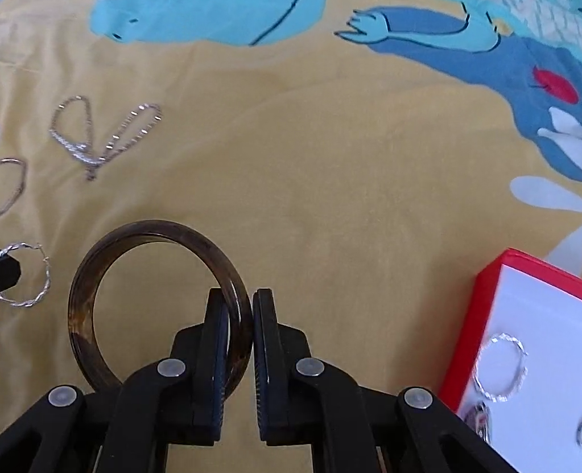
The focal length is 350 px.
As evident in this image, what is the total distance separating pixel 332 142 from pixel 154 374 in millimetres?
196

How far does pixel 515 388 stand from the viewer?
161mm

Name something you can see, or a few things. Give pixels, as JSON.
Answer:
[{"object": "dark tortoiseshell bangle", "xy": [95, 270]}, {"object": "matching silver hoop", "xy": [502, 364]}]

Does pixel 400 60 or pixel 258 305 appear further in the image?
pixel 400 60

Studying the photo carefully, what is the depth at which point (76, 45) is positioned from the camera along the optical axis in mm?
307

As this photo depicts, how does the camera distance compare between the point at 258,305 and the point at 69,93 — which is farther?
the point at 69,93

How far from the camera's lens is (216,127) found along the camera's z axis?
23.9 cm

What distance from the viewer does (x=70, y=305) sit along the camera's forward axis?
118mm

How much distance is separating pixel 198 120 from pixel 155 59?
104 mm

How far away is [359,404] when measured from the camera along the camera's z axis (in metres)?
0.07

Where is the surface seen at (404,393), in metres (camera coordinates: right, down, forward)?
(0.027, 0.036, 0.072)

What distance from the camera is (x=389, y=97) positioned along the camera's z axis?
25.1 centimetres

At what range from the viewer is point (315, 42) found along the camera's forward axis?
0.29m

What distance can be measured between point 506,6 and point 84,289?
565 millimetres

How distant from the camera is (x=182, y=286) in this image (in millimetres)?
191

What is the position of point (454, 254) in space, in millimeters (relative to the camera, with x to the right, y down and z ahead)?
(99, 12, 196)

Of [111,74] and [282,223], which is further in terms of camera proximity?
[111,74]

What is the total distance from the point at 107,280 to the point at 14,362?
0.09m
